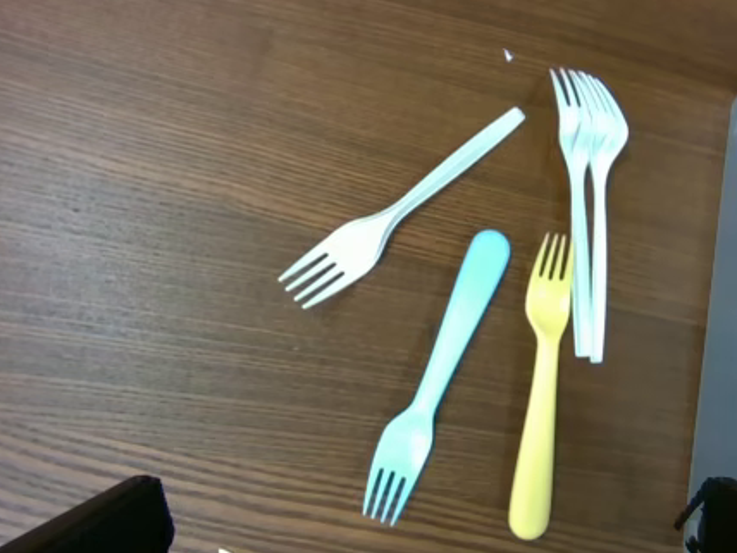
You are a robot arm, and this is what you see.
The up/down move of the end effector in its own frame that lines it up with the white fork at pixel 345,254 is 0.030 metres down.
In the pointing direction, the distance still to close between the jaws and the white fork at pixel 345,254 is 0.197 metres.
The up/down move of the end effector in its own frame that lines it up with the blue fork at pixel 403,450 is 0.116 metres down.
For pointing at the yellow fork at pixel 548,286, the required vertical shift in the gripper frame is down.
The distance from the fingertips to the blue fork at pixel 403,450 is 0.189 metres.
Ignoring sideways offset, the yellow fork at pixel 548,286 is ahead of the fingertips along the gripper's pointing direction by 0.208 metres.
